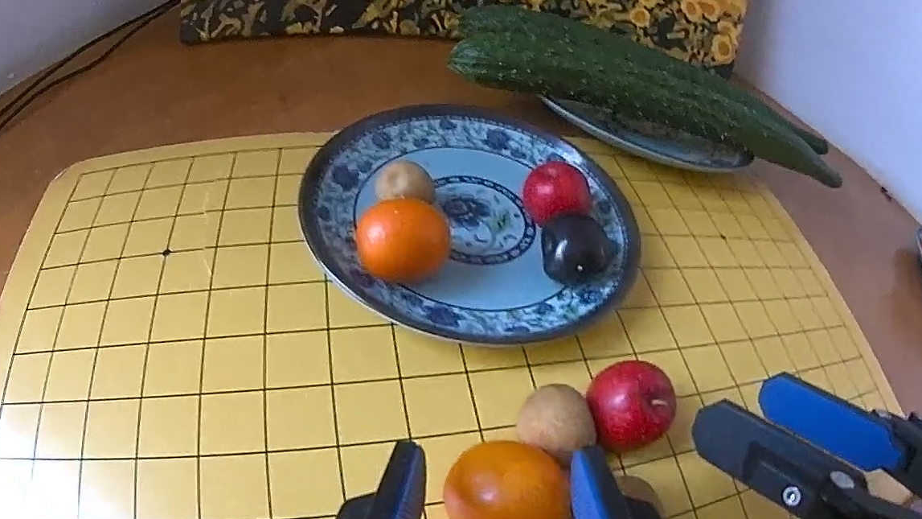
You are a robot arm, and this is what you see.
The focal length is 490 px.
Going by the photo, to move the small brown nut-like fruit located at (x=553, y=422) to where the tan round fruit located at (x=401, y=179) is, would you go right or left? left
Starting at the small brown nut-like fruit located at (x=553, y=422) in the picture, would you move down or up to reach the orange located at (x=401, y=236)? up
The yellow grid board located at (x=186, y=400) stays where it is. Does the tan round fruit located at (x=401, y=179) need to move up or down in the image to get there? down
To get to the yellow grid board located at (x=186, y=400) in this view, which way must the tan round fruit located at (x=401, y=179) slide, left or right? left
With an aperture of 4.7 cm, is the gripper too narrow for the orange located at (x=401, y=236)? Yes or no? no
